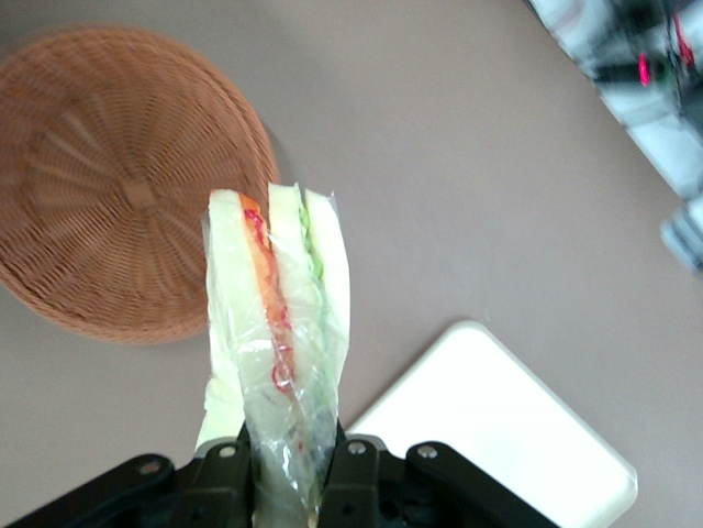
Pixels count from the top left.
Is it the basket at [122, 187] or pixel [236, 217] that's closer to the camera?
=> Pixel [236, 217] is nearer the lens.
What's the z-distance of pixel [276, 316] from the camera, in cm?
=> 13.7cm from the camera.
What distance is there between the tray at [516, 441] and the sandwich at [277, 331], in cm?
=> 53.0cm or so.
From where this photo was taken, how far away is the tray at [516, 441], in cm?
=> Estimated at 56.0cm.
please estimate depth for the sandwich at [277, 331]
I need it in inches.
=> Somewhere near 5.3in.
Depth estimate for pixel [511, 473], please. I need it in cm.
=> Pixel [511, 473] sits about 57.0cm away.
